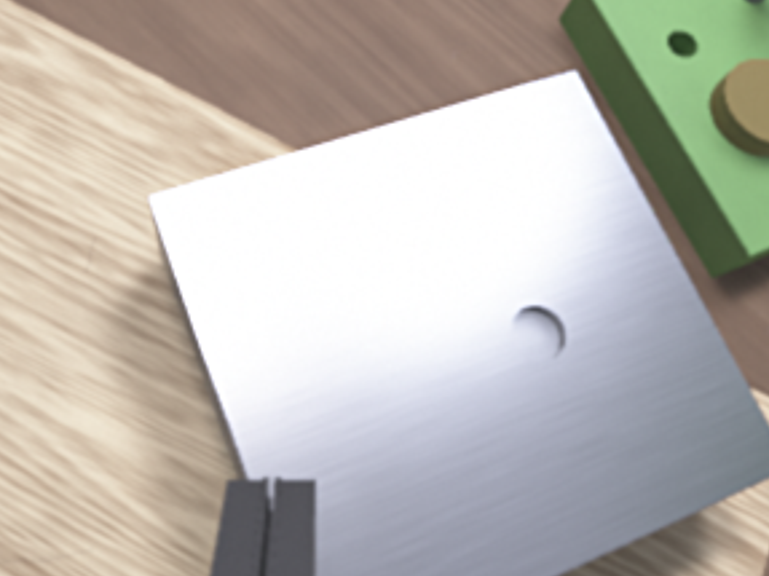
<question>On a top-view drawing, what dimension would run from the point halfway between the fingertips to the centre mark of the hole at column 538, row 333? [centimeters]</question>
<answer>10.0</answer>
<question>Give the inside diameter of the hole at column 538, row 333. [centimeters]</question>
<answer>1.8</answer>
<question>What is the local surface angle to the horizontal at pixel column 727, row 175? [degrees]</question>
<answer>0</answer>
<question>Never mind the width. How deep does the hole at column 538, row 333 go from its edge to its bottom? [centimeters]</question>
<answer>0.5</answer>
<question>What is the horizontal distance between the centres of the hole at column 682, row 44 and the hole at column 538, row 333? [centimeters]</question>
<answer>15.1</answer>
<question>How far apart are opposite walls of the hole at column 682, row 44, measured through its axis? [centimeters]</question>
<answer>1.3</answer>
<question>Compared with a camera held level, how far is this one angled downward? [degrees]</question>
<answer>69</answer>
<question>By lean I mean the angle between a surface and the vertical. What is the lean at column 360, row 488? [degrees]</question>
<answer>90</answer>
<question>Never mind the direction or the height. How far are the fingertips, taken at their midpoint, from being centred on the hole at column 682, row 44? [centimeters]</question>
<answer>24.6</answer>
